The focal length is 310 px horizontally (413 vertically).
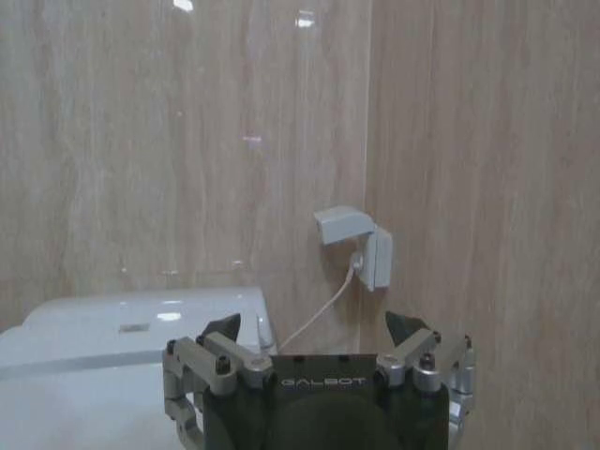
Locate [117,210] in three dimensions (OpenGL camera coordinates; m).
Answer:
(-0.404, 0.029, -0.659)

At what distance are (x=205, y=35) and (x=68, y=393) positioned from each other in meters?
0.570

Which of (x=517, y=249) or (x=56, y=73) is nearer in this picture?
(x=517, y=249)

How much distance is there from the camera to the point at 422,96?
550mm

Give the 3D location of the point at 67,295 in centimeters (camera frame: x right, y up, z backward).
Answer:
(-51.2, -11.1, -65.4)

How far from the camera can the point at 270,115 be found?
709mm

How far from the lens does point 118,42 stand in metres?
0.638

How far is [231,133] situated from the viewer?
0.692 metres

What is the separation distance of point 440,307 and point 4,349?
0.651 metres

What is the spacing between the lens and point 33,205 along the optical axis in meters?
0.630

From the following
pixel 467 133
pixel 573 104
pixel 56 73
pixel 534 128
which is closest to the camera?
pixel 573 104

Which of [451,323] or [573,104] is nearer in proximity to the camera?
[573,104]

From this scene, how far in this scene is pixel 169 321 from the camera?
1.557ft

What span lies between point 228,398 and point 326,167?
644 millimetres

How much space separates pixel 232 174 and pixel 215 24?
25.5cm

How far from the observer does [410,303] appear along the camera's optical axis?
1.921ft

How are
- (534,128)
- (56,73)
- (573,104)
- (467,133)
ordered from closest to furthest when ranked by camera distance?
(573,104)
(534,128)
(467,133)
(56,73)

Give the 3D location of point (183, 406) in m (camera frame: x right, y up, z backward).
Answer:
(-0.064, -0.072, -0.161)

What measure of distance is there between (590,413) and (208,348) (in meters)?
0.361

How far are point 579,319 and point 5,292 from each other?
963 mm

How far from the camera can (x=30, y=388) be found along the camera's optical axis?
370 millimetres

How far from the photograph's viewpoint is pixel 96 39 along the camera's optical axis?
0.631 m

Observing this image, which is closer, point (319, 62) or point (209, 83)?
point (209, 83)
